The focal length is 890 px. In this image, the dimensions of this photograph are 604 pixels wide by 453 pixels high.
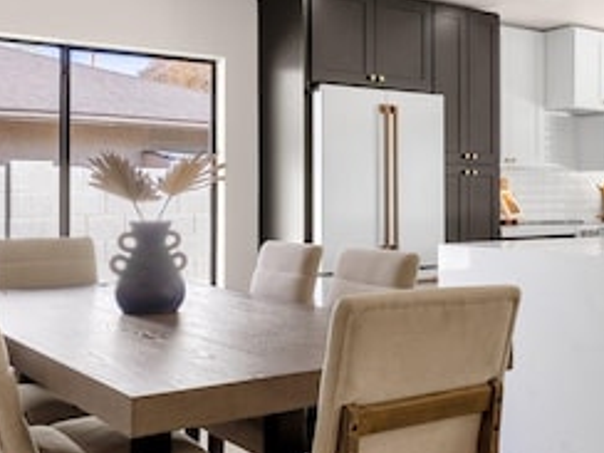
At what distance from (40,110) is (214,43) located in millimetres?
1044

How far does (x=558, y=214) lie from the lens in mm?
7073

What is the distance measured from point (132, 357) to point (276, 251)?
4.82 ft

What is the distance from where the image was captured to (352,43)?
525cm

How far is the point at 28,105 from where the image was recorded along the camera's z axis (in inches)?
200

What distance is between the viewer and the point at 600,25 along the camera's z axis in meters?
6.38

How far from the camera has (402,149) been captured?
5.37 meters

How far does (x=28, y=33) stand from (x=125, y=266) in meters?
2.33

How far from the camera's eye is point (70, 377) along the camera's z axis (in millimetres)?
2110

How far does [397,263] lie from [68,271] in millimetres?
1615

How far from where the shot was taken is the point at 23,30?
4.83 meters

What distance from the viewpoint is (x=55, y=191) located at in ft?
16.8

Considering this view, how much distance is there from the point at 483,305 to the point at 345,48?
3.66 metres

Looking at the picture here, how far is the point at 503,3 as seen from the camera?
18.6ft

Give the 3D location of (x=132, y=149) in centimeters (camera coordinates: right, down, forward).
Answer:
(-97, -45, 535)

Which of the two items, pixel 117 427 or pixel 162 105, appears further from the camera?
pixel 162 105

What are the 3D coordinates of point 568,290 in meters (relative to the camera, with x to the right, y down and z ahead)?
(1.05, 0.26, 3.41)

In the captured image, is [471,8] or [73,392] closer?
[73,392]

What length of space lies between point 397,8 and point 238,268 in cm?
187

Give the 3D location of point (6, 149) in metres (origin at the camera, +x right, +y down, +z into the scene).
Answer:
(-1.57, -0.42, 5.05)
